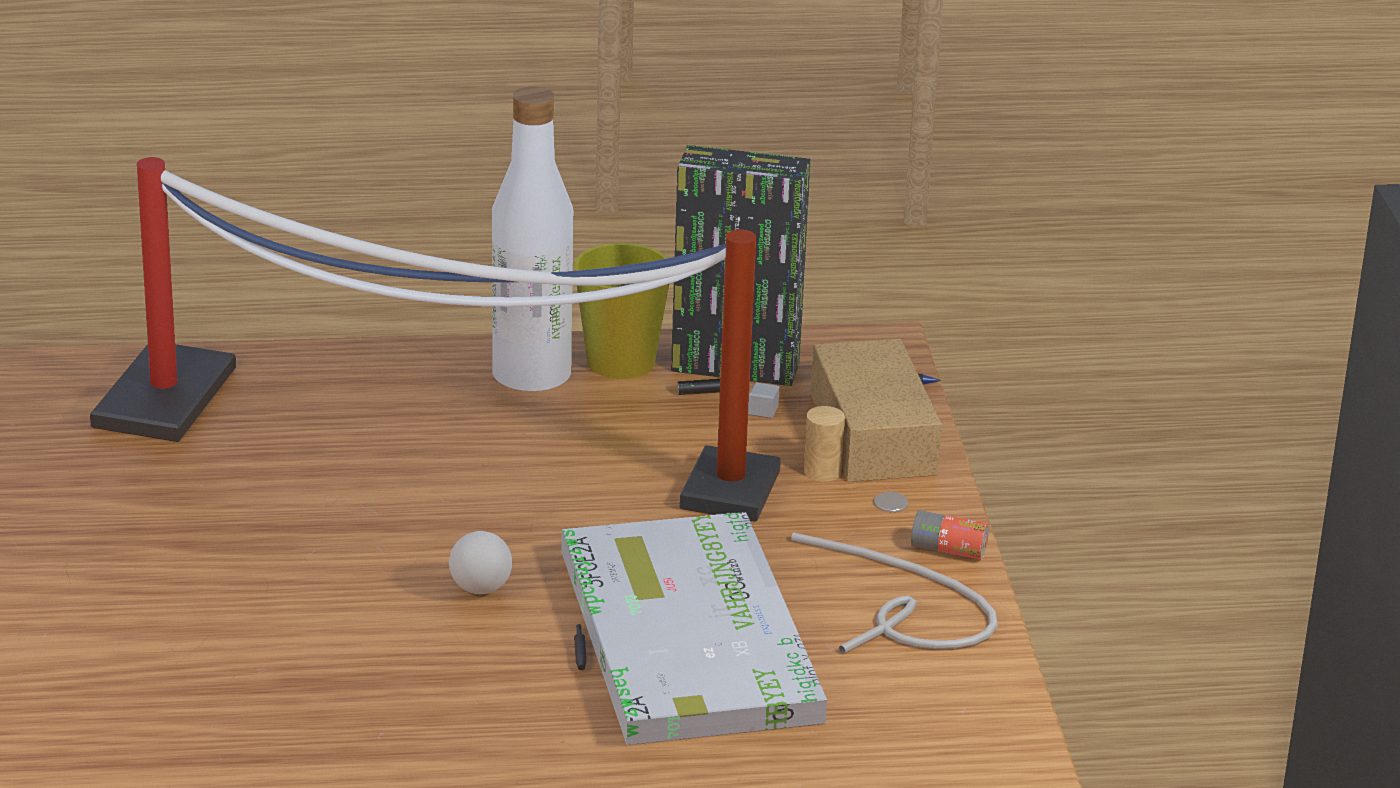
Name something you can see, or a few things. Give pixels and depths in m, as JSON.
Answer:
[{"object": "bottle", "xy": [532, 246], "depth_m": 2.415}, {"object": "coin", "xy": [890, 502], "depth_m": 2.355}]

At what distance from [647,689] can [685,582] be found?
0.127 m

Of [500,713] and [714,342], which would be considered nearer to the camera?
[500,713]

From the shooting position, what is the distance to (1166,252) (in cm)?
400.2

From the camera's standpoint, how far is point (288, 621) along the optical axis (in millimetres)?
2207

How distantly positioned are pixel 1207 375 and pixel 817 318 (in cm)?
45.4

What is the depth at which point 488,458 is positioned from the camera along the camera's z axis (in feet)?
7.851

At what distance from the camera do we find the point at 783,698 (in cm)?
211.4

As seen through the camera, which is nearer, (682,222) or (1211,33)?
(682,222)

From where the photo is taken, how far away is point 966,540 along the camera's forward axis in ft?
7.495

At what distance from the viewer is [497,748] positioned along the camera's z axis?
2093mm

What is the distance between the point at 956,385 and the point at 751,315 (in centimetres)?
144.7

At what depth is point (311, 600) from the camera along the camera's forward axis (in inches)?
87.75

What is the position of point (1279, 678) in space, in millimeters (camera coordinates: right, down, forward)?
(570, 280, 3238)

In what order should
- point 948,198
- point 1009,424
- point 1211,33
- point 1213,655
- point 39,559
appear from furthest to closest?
point 1211,33, point 948,198, point 1009,424, point 1213,655, point 39,559

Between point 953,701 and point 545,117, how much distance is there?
53.9 cm

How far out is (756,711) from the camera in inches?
83.00

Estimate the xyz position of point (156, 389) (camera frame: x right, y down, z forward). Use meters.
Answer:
(-0.401, -0.003, 2.433)
